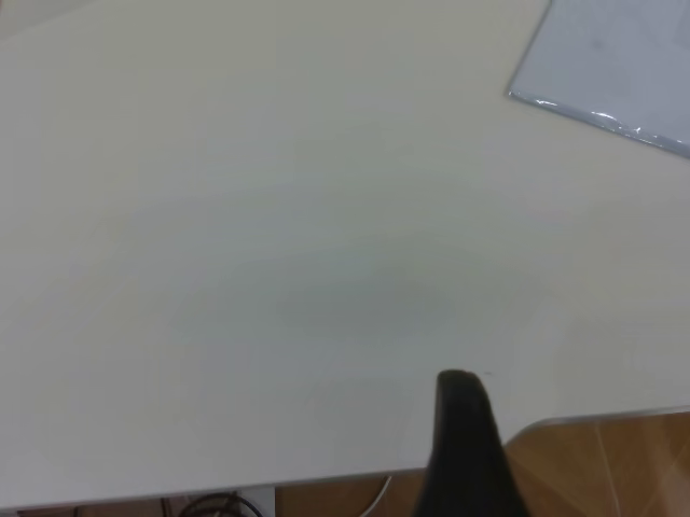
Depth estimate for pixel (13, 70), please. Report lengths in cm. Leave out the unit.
60.7

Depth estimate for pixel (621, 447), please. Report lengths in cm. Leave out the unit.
127.7

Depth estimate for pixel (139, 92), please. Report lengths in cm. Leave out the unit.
59.0

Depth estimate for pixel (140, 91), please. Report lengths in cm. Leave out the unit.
59.1

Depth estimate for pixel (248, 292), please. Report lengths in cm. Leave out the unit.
50.2

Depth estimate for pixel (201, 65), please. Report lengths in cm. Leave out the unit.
60.1

